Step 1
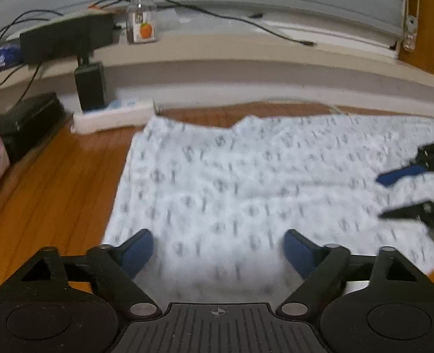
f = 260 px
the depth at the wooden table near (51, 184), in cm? 24.5 cm
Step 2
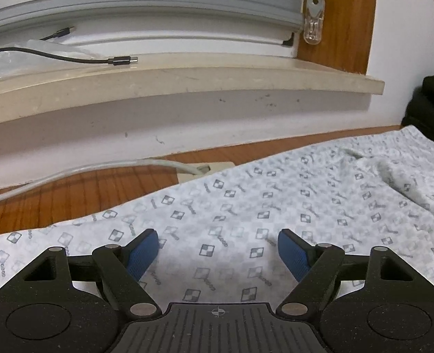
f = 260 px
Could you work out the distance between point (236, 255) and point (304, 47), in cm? 38.7 cm
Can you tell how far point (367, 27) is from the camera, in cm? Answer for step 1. 43.9 cm
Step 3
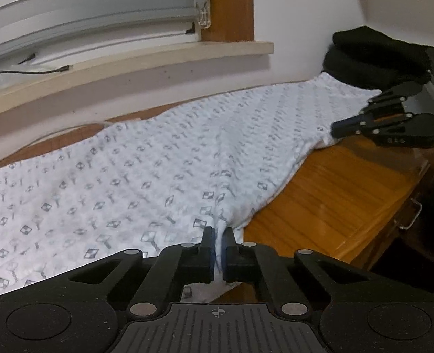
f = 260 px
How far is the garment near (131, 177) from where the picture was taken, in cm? 27.6 cm
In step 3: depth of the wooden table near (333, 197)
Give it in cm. 24.6 cm
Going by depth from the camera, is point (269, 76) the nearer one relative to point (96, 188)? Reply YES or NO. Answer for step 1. NO
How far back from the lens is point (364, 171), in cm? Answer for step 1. 26.4 cm
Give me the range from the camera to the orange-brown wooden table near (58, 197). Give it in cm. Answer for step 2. 21.7 cm
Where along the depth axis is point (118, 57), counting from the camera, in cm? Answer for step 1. 33.0 cm
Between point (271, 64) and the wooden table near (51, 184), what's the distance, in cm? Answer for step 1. 37.3 cm
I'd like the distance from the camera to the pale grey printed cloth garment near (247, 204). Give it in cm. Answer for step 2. 22.7 cm
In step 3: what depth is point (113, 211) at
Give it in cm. 22.9 cm
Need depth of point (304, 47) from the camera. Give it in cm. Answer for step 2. 40.1 cm
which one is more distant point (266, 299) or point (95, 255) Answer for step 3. point (95, 255)
